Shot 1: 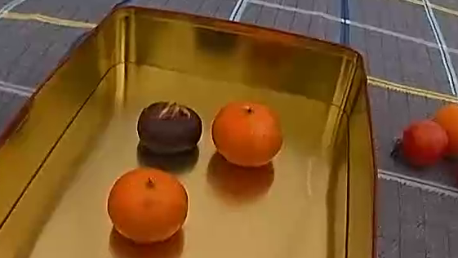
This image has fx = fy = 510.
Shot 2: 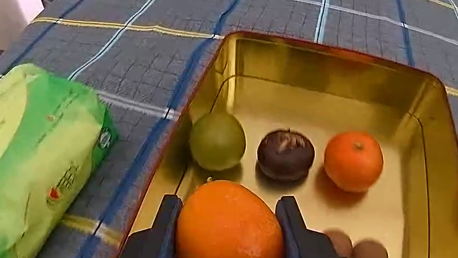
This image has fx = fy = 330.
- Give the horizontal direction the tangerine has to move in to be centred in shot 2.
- Left
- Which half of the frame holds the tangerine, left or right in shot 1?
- Left
